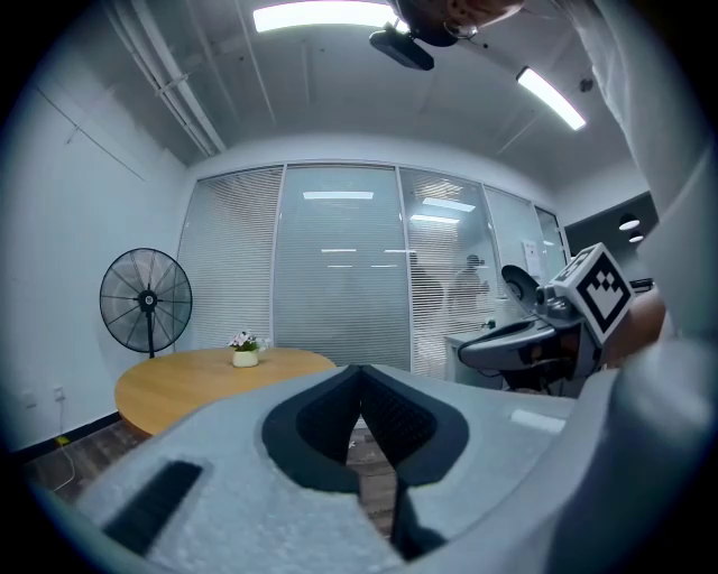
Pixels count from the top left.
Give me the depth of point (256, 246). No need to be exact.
1.3m
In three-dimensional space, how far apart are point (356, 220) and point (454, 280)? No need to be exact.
1.0m
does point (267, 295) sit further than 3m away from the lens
no
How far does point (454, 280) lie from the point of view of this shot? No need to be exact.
1.4m
